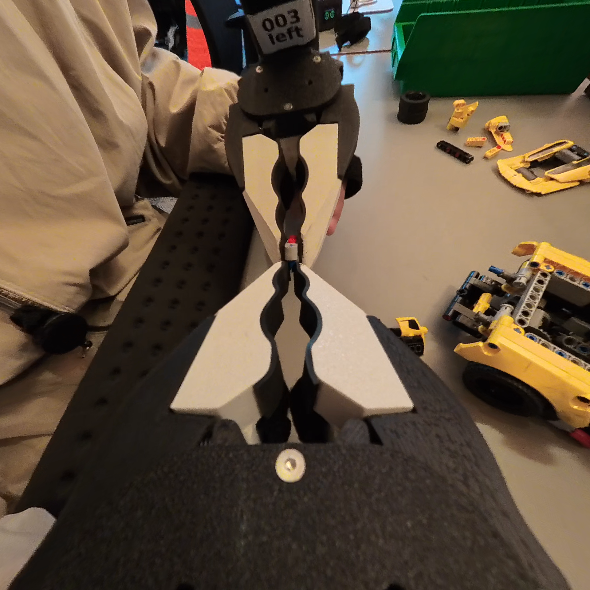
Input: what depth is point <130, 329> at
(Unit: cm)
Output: 20.6 centimeters.
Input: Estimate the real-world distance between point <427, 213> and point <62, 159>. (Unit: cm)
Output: 34.9 centimeters.
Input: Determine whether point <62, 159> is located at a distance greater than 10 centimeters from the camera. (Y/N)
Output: Y.
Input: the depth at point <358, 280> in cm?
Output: 24.6 centimeters.
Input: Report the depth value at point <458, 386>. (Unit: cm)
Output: 18.9 centimeters.
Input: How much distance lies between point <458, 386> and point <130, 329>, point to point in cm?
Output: 26.6 centimeters.
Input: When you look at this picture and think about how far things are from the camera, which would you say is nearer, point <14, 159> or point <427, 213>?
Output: Point <14, 159>.
